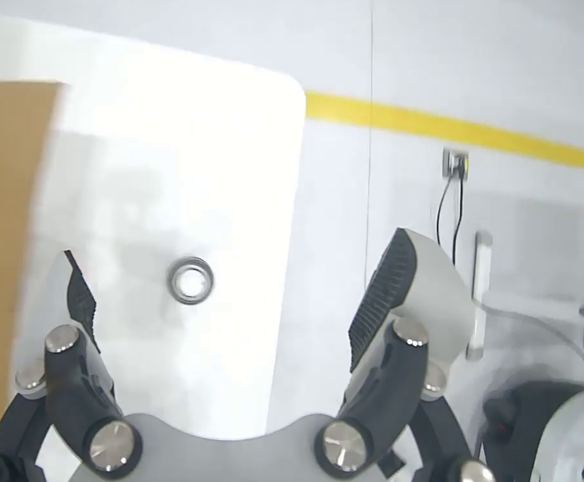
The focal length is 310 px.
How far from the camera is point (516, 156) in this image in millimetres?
1398

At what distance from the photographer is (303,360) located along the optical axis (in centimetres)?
99.7

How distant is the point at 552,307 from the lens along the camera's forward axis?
3.370 feet

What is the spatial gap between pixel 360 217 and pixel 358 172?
0.152 m

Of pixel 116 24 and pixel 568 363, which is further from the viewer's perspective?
pixel 568 363

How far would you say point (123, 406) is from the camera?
339 millimetres

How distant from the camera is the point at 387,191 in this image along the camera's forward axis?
1.127 meters

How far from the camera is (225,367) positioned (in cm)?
37.9

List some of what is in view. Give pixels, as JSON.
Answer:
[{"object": "ring", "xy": [192, 278]}]

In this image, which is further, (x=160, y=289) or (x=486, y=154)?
(x=486, y=154)

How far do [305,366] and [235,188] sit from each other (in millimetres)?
776

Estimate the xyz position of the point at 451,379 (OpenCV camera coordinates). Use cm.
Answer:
(54.9, 49.2, 121.1)

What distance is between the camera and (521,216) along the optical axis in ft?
4.541

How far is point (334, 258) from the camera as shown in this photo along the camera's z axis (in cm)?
103.8

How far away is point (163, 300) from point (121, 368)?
0.286 ft

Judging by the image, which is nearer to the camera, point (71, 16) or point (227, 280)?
point (227, 280)

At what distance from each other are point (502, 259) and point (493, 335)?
0.289 metres

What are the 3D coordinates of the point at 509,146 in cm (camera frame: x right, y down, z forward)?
(89.3, -38.1, 138.5)
